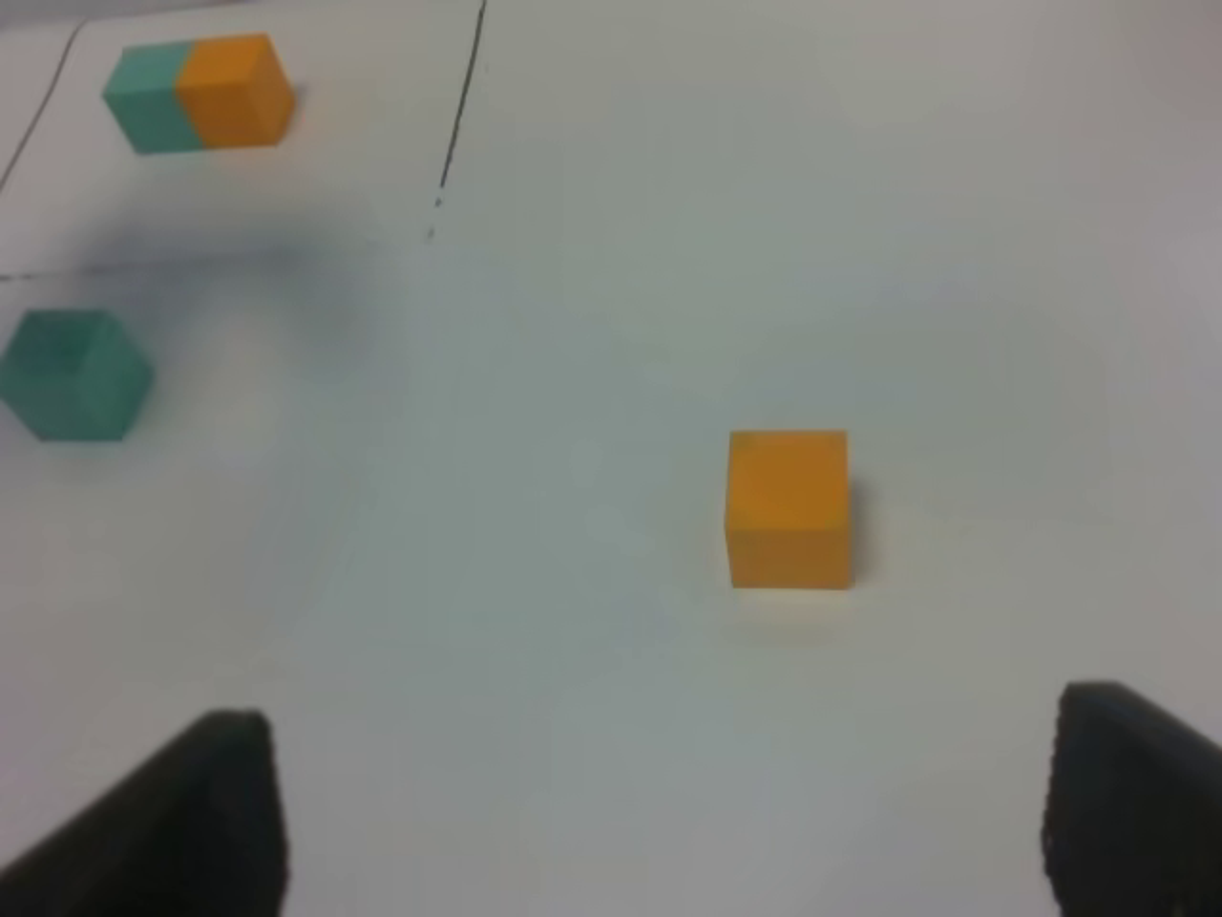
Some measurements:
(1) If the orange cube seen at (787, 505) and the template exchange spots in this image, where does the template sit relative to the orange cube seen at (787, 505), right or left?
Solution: Right.
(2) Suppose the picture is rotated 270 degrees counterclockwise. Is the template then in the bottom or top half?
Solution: Top.
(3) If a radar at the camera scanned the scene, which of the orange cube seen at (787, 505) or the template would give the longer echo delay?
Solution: The template.
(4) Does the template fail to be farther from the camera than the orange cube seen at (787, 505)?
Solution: No.
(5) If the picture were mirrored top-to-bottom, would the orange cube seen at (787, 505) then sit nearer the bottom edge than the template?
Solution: No.
